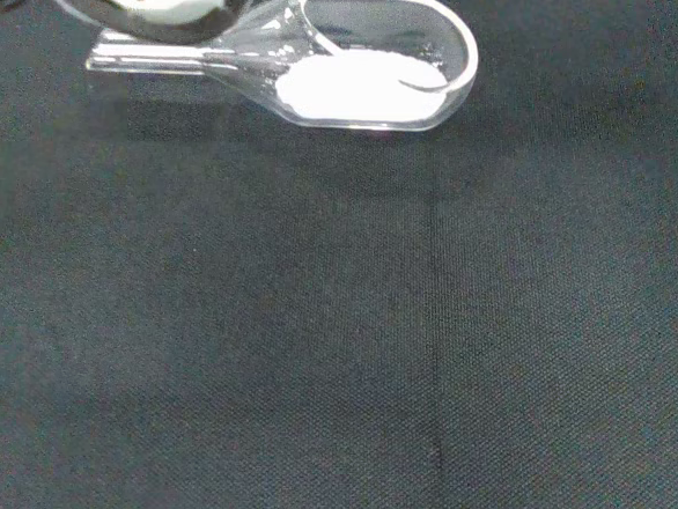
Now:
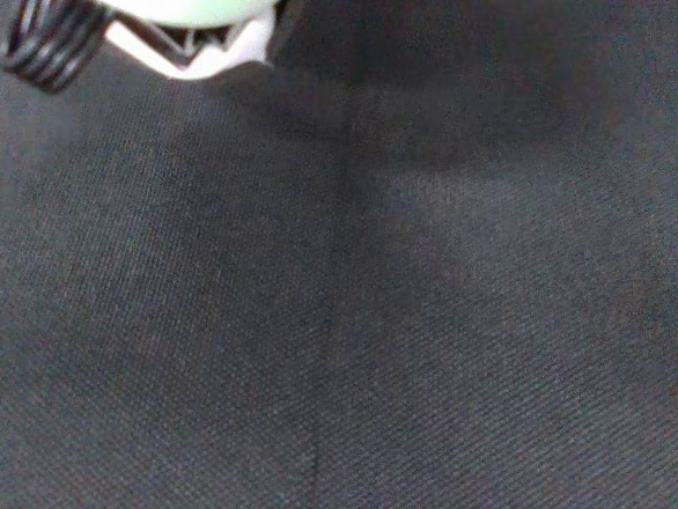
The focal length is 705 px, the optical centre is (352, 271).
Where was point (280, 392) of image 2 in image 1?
[410, 406]
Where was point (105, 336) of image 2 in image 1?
[290, 376]
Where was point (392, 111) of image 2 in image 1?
[462, 192]
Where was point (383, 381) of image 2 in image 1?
[478, 393]
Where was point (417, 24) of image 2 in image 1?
[473, 119]
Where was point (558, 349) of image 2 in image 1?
[596, 362]
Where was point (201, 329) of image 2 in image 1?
[351, 367]
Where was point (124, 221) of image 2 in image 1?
[288, 295]
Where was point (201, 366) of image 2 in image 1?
[356, 392]
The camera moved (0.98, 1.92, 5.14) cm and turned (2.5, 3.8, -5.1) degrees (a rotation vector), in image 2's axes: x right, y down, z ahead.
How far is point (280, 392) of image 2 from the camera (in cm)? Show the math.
Same point in image 1: (410, 406)
Lens distortion: small
With the camera's turn undone = (410, 406) rotated by (-2.5, -3.8, 5.1) degrees = (350, 440)
Shift in x = 350 - 280 = 70 px
Pixels from centre = 350 - 352 = -2 px
Depth = (focal length * move right - pixels from centre * move ahead) / shift = (705 * 0.98 - (-2) * 5.14) / 70 = (690.9 - (-10.28)) / 70 = 701.18 / 70 = 10.0 cm
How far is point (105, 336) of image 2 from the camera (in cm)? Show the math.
Same point in image 1: (290, 376)
Lens distortion: small
With the camera's turn undone = (290, 376) rotated by (-2.5, -3.8, 5.1) degrees = (231, 401)
Shift in x = 231 - 105 = 126 px
Pixels from centre = 231 - 352 = -121 px
Depth = (focal length * move right - pixels from centre * move ahead) / shift = (705 * 0.98 - (-121) * 5.14) / 126 = (690.9 - (-621.94)) / 126 = 1312.84 / 126 = 10.4 cm
